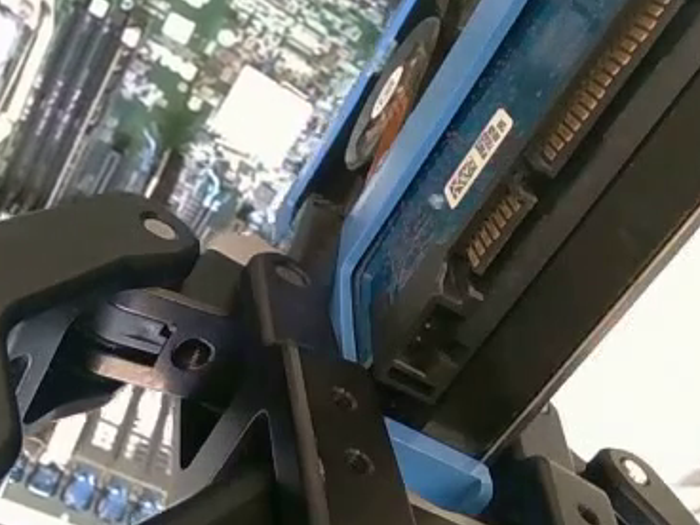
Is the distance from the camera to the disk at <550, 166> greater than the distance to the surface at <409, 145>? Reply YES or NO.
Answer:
NO.
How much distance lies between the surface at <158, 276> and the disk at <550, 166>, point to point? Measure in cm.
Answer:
5.4 centimeters.
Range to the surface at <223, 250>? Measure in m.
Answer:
0.125 meters.
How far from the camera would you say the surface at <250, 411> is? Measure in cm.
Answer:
9.6 centimeters.
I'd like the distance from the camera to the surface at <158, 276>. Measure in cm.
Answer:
10.4 centimeters.
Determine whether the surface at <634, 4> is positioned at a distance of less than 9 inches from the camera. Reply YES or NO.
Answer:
YES.
